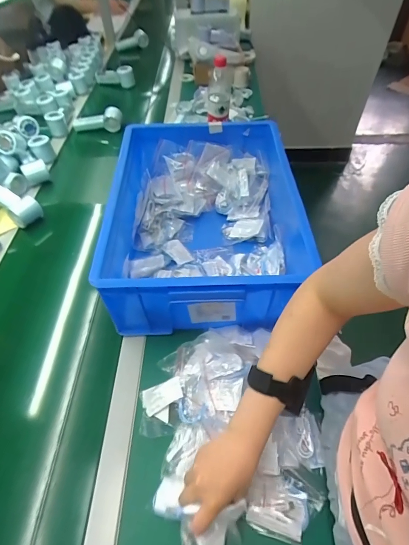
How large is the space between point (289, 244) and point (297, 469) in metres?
0.423

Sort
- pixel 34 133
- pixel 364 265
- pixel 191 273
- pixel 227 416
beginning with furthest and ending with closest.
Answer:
pixel 34 133 > pixel 191 273 > pixel 227 416 > pixel 364 265

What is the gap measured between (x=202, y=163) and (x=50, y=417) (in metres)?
0.855

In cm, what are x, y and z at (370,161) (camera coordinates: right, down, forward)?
(128.8, -85.7, 256.7)

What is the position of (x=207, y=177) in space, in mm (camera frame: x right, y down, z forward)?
(8, -232, 811)

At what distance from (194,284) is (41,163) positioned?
2.084 feet

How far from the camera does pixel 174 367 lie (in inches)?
21.46

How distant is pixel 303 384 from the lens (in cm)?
39.9

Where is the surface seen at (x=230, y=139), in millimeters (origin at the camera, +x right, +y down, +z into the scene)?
(60, -310, 773)

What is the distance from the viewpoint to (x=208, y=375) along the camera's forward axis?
19.52 inches

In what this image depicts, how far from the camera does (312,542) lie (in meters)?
0.416

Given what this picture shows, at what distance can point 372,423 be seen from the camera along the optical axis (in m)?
0.321

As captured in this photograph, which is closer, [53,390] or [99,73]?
[53,390]

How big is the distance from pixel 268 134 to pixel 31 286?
0.797m

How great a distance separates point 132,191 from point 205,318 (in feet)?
1.052

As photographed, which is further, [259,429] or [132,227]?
[132,227]

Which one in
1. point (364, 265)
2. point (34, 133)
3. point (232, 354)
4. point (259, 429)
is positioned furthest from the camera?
point (34, 133)

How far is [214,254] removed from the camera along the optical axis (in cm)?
71.8

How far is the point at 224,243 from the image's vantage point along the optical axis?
28.90 inches

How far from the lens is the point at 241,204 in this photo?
30.63 inches

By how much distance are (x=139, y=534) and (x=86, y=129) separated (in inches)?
41.06

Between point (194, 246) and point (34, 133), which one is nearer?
point (194, 246)

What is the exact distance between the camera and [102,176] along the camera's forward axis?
0.985m
